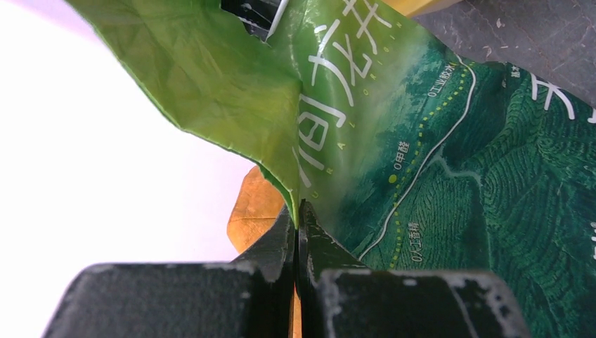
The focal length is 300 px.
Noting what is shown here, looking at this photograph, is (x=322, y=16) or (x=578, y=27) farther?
(x=578, y=27)

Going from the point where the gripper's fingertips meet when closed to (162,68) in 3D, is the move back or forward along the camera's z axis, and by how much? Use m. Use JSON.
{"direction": "back", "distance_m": 0.043}

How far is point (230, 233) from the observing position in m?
0.323

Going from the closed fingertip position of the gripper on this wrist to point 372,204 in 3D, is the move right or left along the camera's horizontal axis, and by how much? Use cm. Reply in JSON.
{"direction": "right", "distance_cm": 3.9}

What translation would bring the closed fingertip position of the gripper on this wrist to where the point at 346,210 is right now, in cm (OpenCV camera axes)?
(2.5, 0.3, 1.1)

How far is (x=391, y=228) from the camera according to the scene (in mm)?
167

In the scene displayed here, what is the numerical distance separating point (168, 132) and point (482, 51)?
20.46 inches

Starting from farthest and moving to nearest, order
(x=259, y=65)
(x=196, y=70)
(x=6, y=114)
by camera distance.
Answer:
(x=6, y=114) → (x=259, y=65) → (x=196, y=70)

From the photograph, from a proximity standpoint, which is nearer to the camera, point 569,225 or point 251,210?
point 569,225

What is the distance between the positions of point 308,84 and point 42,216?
1.958 feet

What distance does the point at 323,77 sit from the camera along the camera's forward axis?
0.504 ft

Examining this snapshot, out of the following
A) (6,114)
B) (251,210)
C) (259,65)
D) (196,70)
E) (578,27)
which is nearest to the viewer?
(196,70)

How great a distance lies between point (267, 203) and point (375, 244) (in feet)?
0.635

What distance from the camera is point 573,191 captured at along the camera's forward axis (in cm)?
17.9

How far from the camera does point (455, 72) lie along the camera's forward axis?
171mm

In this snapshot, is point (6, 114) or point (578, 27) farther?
point (6, 114)

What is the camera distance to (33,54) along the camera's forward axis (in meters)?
0.518

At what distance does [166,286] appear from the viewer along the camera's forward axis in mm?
32

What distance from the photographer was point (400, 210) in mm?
170

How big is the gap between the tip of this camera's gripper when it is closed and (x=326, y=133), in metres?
0.040

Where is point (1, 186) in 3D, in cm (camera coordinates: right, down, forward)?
(-49.7, 2.7, 49.6)

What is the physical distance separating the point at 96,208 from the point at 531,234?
625 mm

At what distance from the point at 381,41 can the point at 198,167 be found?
1.569 ft

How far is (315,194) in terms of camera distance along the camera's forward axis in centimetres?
15.2

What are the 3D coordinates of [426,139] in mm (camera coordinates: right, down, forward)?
(70, -17, 172)

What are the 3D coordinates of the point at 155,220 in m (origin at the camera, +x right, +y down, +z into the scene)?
(-0.267, 0.091, 0.549)

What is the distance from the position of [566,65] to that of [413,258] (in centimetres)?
19.8
